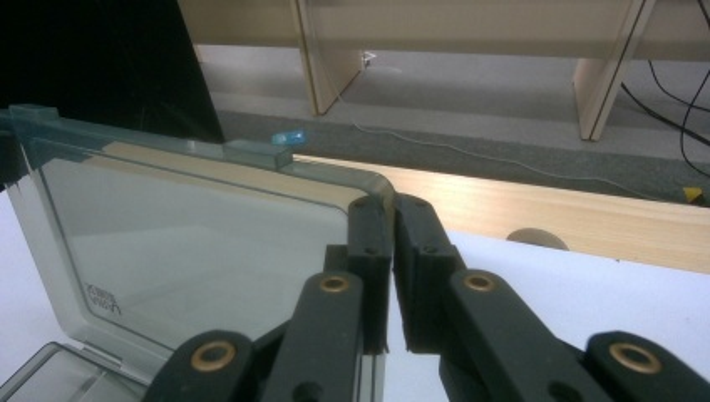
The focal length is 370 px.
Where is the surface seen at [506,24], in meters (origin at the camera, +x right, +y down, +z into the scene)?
(0.532, -0.618, 1.268)

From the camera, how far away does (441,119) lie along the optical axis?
5.351 feet

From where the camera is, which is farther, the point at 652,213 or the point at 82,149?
the point at 652,213

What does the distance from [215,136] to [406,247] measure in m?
1.432

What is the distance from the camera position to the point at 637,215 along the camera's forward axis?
31.1cm

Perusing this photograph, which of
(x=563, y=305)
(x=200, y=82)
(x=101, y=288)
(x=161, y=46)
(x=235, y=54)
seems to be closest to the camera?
(x=101, y=288)

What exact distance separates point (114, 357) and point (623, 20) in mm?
1508

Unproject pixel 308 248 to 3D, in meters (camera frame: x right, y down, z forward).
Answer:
(-0.018, 0.019, 0.147)

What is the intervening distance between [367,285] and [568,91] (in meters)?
1.997

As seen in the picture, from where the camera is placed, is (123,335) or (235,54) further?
(235,54)

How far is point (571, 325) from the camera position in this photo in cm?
22.6

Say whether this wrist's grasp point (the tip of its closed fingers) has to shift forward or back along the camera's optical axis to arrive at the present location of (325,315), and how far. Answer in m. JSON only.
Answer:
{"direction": "back", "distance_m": 0.051}

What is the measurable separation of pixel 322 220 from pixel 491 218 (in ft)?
0.763

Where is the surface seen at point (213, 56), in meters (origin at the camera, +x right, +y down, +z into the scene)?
(-0.969, -0.992, 2.490)

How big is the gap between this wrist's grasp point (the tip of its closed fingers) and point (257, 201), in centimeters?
6.2

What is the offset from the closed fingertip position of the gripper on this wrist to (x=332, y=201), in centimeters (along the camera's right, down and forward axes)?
(-1.6, -0.6, 1.2)

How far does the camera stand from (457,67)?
201.1cm

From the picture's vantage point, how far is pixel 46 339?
256 millimetres

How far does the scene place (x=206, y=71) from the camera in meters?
2.292

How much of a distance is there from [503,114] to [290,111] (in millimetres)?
998

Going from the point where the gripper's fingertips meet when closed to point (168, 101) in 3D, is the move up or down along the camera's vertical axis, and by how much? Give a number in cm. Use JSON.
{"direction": "up", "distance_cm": 33.9}

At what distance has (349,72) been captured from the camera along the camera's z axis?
75.72 inches

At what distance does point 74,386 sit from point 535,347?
0.882ft

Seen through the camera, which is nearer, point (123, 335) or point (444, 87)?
point (123, 335)

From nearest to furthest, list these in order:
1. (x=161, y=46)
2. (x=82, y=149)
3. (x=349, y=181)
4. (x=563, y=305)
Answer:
(x=349, y=181)
(x=82, y=149)
(x=563, y=305)
(x=161, y=46)

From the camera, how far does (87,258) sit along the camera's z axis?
0.204 m

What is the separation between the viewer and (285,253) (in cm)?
15.7
